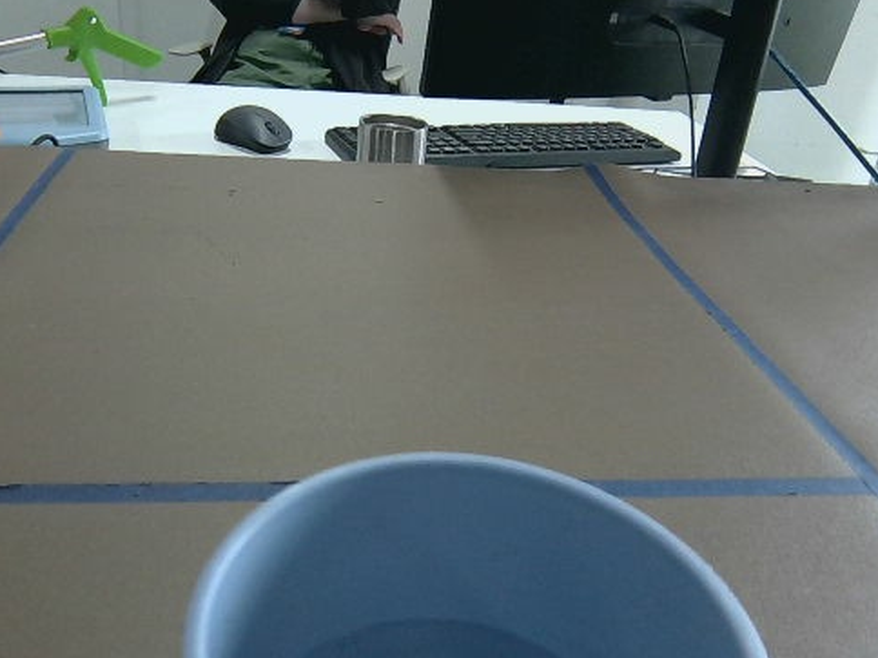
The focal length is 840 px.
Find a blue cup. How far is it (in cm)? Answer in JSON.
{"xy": [427, 626], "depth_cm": 16.6}
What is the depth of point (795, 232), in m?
0.60
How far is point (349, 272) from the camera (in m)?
0.48
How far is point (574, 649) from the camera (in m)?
0.15
